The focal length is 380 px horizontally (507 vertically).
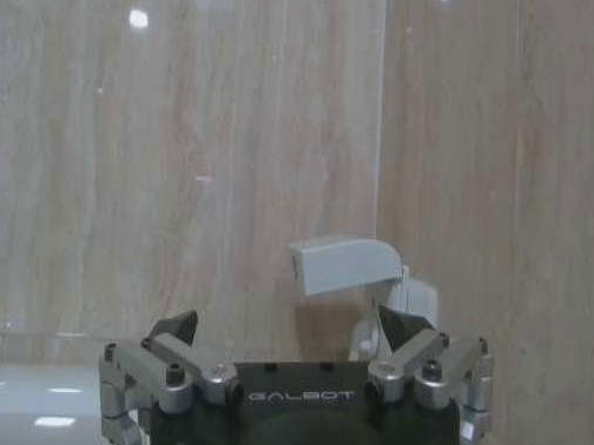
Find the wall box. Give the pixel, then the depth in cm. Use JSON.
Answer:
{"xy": [349, 260], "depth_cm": 39.1}

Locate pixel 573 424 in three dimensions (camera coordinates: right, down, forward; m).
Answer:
(0.211, 0.116, 0.305)

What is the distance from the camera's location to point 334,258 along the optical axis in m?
0.386

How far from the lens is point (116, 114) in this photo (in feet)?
1.454

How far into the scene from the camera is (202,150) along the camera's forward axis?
0.461 meters

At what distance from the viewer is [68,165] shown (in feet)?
1.397

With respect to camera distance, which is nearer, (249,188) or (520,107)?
(520,107)

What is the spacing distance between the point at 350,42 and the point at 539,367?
35.9 centimetres

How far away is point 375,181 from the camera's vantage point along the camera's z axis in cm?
50.9

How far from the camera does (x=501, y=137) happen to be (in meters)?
0.380

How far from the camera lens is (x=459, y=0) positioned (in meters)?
0.446

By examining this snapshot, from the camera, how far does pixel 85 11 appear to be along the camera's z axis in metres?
0.448

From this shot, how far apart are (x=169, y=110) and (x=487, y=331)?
39.5cm

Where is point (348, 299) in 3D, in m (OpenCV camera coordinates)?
(0.064, 0.072, 0.482)

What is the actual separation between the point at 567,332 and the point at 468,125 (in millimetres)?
185

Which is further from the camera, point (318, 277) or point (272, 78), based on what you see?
point (272, 78)

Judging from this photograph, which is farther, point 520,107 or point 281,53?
point 281,53

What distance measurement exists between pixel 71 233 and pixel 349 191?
1.104 ft
